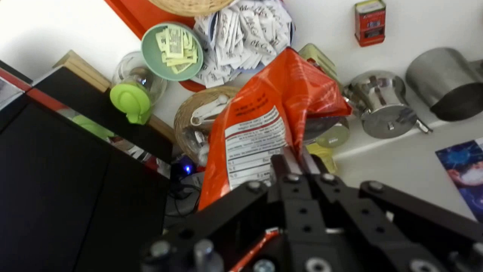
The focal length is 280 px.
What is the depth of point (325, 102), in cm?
17.4
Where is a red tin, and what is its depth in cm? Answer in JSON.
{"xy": [369, 26], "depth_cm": 49.1}
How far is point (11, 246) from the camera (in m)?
0.364
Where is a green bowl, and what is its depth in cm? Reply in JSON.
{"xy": [154, 62], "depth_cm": 54.3}
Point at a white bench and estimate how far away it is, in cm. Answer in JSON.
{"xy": [324, 19], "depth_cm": 53.8}
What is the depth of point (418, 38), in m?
0.553
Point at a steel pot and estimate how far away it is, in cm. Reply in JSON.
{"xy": [381, 102], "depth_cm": 51.3}
